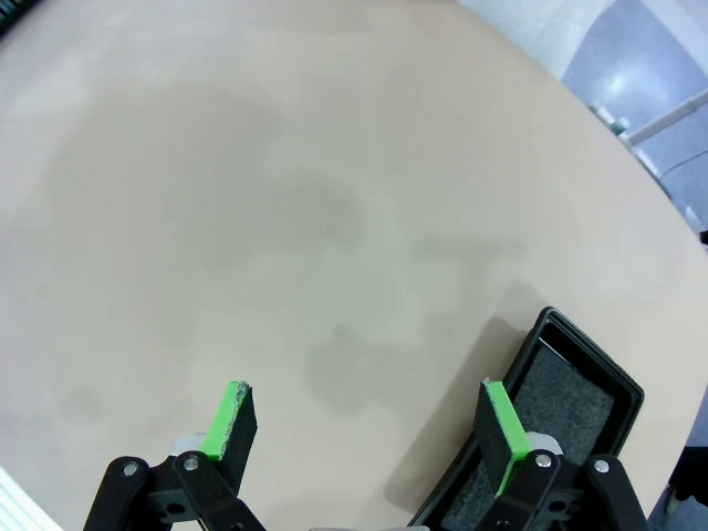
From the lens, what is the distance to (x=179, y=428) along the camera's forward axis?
233 mm

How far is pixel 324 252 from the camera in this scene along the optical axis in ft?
0.872

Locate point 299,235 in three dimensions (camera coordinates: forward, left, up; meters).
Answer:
(0.265, 0.037, 0.026)

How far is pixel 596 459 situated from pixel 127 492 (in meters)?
0.120

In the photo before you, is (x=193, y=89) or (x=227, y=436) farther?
(x=193, y=89)

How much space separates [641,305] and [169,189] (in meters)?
0.407

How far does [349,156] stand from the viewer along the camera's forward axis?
279 millimetres

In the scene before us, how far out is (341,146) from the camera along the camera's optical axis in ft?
0.915

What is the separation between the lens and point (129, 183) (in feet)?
0.824

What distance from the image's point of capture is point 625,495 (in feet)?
0.235

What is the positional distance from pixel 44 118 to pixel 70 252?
0.129 metres

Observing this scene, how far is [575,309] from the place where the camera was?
11.37 inches

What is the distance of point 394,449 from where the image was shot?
0.252 metres

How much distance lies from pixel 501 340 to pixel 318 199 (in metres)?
0.166

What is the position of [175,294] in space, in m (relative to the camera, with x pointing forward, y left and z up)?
(0.246, 0.119, -0.014)

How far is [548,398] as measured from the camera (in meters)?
0.266

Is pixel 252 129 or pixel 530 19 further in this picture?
pixel 530 19

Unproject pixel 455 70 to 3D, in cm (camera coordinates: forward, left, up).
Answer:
(30.7, -8.7, 17.6)

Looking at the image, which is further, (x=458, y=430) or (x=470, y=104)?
(x=470, y=104)

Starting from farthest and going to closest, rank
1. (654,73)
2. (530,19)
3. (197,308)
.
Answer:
(654,73) → (530,19) → (197,308)

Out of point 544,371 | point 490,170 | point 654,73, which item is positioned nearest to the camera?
point 544,371

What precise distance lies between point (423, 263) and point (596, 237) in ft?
0.551

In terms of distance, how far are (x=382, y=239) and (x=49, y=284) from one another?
0.248 metres
